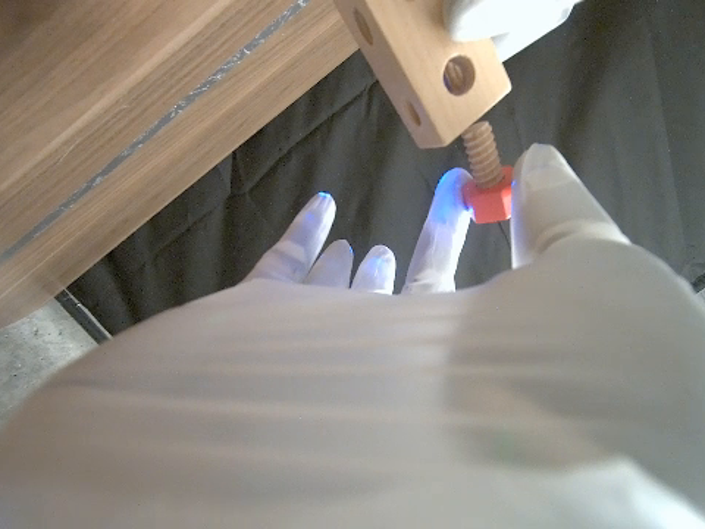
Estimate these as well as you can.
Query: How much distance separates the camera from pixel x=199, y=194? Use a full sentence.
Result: Pixel x=199, y=194 appears at a camera distance of 602mm.
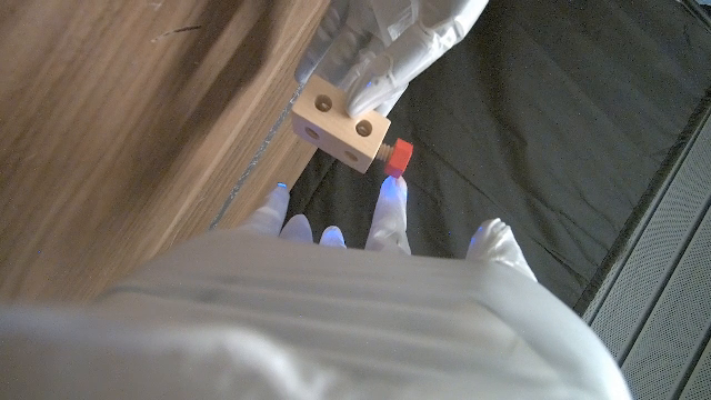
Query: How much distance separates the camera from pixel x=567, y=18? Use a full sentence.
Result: Pixel x=567, y=18 appears at a camera distance of 657mm.
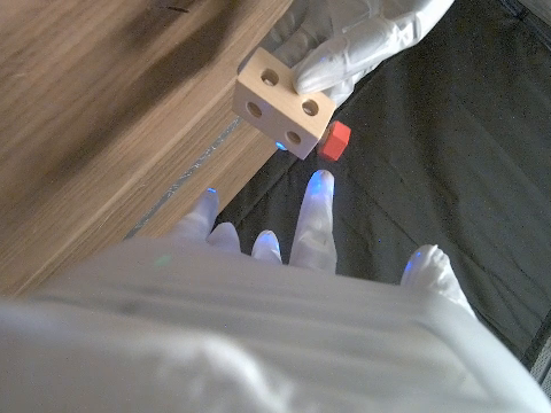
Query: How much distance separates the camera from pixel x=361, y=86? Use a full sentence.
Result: Pixel x=361, y=86 appears at a camera distance of 717mm.
